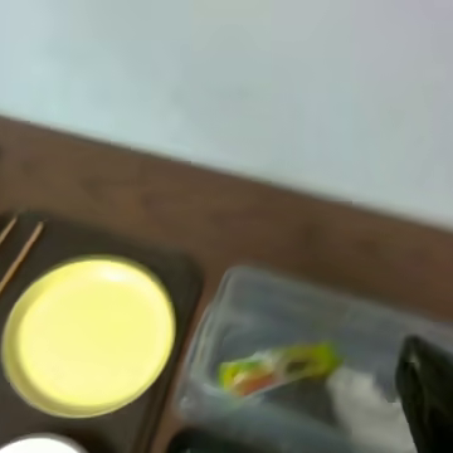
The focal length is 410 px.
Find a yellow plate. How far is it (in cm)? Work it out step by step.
Location: (88, 329)
Edge pixels: (3, 366), (172, 309)
Size in the image = sqrt((172 - 3)^2 + (366 - 309)^2) = 178 px
True size: about 19.0 cm
Depth = focal length * true size / size in the image = 410 * 19.0 / 178 = 43.8 cm
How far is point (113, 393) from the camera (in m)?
0.43
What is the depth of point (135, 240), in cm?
55.1
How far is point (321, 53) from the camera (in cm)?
48.4
